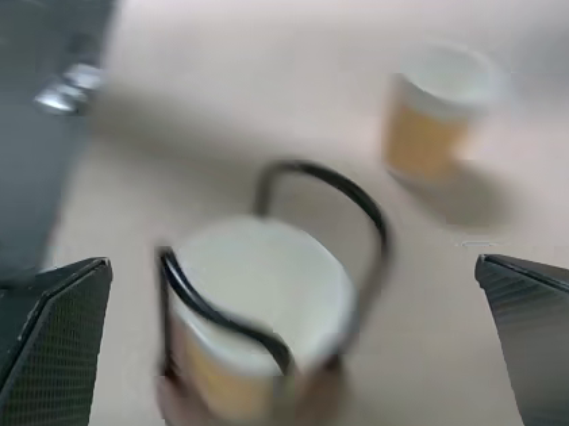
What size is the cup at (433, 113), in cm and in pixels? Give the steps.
True span ≈ 10.3 cm
Endpoints: (401, 178), (466, 48)
Span in pixels = sqrt((466 - 401)^2 + (178 - 48)^2) = 145 px
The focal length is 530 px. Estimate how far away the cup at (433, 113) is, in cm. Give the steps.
Distance = focal length * true span / span in pixels = 530 * 10.3 / 145 = 37.6 cm
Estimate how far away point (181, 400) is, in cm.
28.2
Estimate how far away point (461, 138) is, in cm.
37.0
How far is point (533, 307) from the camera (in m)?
0.09
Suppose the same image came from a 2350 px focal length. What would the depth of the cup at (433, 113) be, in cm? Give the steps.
Distance = focal length * true span / span in pixels = 2350 * 10.3 / 145 = 166.9 cm
